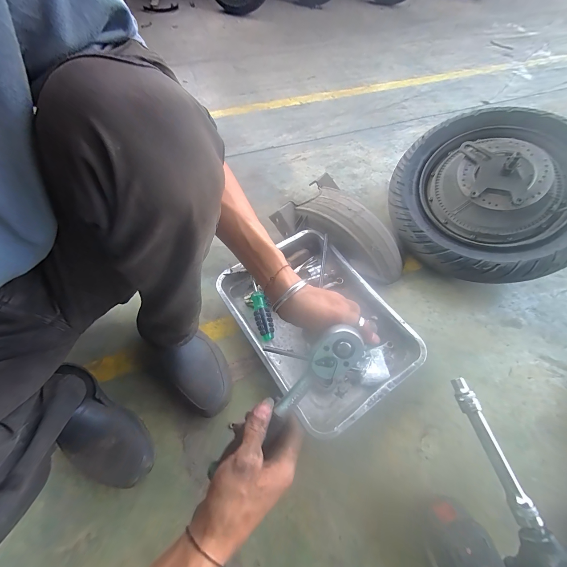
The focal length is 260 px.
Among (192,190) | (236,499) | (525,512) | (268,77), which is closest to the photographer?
(192,190)

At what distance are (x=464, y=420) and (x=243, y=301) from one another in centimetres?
50.9

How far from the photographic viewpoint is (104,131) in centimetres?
15.3

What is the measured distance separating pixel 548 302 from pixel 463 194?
0.353m

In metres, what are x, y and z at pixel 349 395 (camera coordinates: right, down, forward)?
(0.130, 0.220, 0.520)

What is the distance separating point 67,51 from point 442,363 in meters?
0.692

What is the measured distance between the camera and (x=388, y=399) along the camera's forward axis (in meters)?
0.516

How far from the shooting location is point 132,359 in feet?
1.759

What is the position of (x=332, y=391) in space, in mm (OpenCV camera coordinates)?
(96, 211, 517)

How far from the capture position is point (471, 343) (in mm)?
585

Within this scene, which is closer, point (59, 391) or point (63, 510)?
point (59, 391)

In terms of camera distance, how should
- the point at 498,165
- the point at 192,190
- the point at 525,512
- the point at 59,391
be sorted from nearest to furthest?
the point at 192,190, the point at 525,512, the point at 59,391, the point at 498,165

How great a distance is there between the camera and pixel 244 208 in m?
0.338

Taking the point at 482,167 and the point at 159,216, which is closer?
the point at 159,216

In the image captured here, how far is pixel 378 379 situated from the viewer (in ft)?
1.698

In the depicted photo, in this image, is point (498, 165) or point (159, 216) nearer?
point (159, 216)

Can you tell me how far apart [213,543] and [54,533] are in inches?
15.63

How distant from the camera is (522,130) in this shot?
2.088 feet

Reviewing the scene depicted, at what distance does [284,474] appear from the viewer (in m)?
0.252

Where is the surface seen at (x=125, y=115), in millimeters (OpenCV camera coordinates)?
(-93, -100, 156)

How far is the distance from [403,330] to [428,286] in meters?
0.171

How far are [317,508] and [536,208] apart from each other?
75.2cm

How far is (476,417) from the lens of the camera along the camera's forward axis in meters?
0.306
